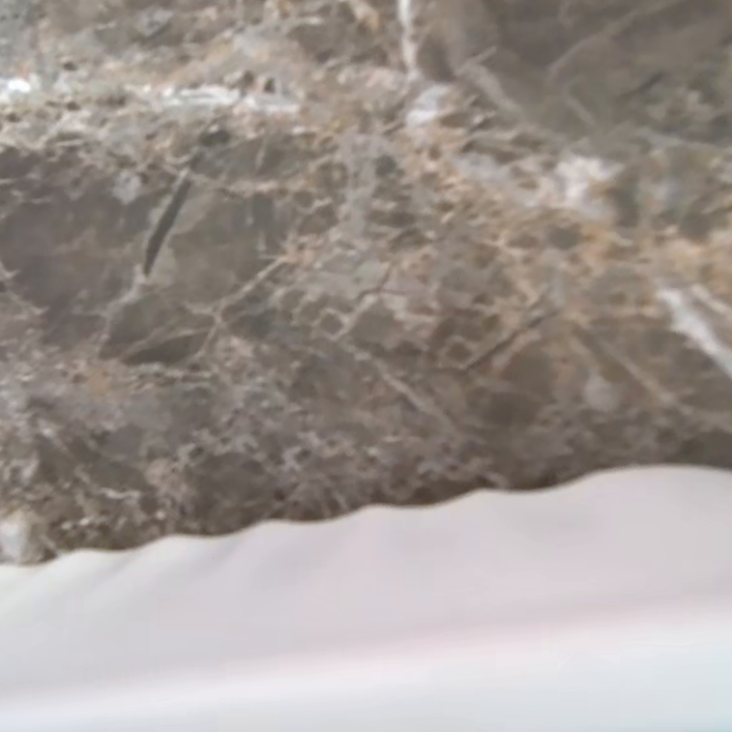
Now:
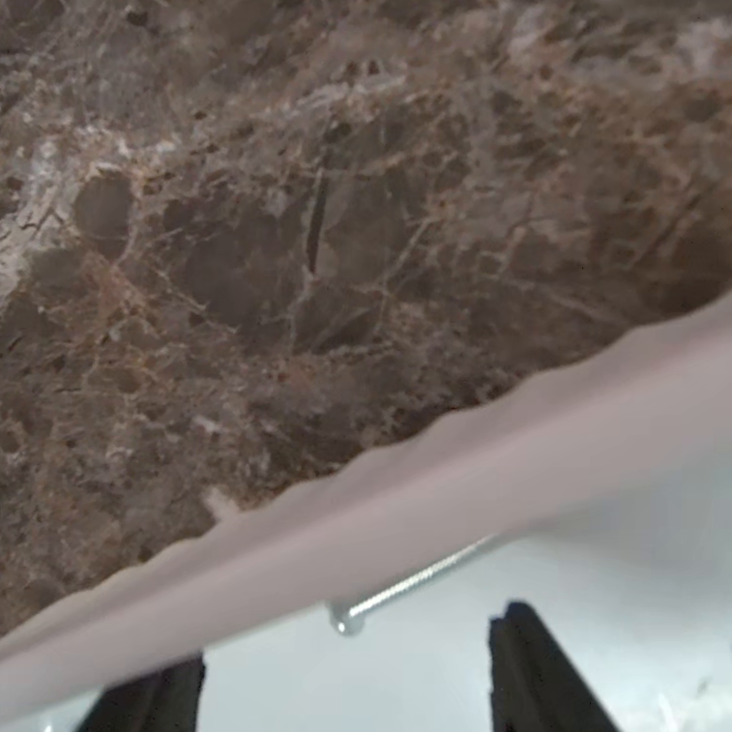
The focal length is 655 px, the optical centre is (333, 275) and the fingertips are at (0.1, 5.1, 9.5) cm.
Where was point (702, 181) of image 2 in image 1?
[547, 305]
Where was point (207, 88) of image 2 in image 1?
[86, 41]
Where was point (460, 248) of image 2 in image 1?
[307, 298]
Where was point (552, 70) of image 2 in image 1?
[441, 152]
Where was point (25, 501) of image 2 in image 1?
out of view
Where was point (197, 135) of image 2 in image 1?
[60, 87]
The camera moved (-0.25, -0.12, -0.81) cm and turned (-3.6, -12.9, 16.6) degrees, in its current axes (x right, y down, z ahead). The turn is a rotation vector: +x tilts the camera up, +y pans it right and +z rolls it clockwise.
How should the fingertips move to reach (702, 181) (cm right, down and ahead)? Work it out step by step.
In image 1: (547, 305)
Lens distortion: small
With the camera's turn undone = (547, 305) rotated by (3.6, 12.9, -16.6) degrees = (718, 173)
Disparity in x = 718 - 702 = 16 px
Pixels from centre = 718 - 333 = 385 px
Depth = (focal length * move right - pixels from centre * move ahead) / disparity = (655 * (-0.25) - 385 * (-0.81)) / 16 = (-163.75 - (-311.85)) / 16 = 148.1 / 16 = 9.3 cm
Right of the camera = (x - centre x) * depth / focal length = (702 - 333) * 9.3 / 655 = 5.2 cm
Down from the camera = (y - centre y) * depth / focal length = (181 - 275) * 9.3 / 655 = -1.3 cm
Offset = (right, down, depth) - fingertips = (5.2, -1.3, 9.3) - (0.1, 5.1, 9.5) = (5.1, -6.4, -0.2) cm
Between the fingers? no
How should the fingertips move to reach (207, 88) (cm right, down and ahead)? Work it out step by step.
In image 1: (86, 41)
Lens distortion: small, but non-square pixels can throw off triangulation
Estimated depth: about 12.7 cm
Right of the camera: about -2.5 cm
Down from the camera: about -3.4 cm
Offset = (right, down, depth) - fingertips = (-2.5, -3.4, 12.7) - (0.1, 5.1, 9.5) = (-2.6, -8.5, 3.2) cm
Between the fingers? no
